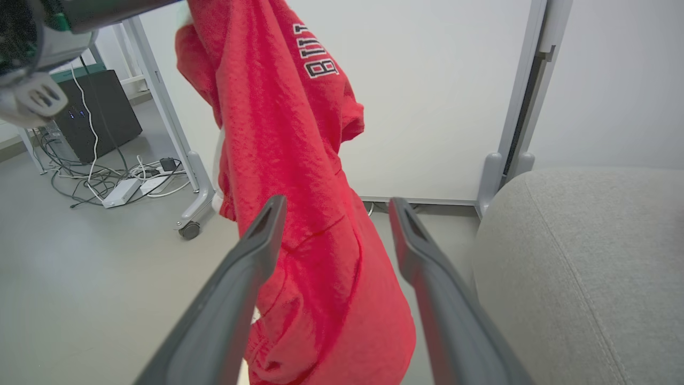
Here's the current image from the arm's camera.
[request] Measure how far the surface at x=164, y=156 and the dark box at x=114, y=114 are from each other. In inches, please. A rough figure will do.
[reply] approx 23 inches
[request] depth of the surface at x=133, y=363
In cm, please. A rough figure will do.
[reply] Its depth is about 55 centimeters.
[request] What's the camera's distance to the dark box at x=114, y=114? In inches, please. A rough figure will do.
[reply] I'd say 67 inches.
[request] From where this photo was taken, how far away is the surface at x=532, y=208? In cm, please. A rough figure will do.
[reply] Looks like 37 centimeters.
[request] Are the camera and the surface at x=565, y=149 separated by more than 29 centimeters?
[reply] yes
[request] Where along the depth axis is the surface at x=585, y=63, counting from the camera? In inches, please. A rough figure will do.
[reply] I'd say 21 inches.
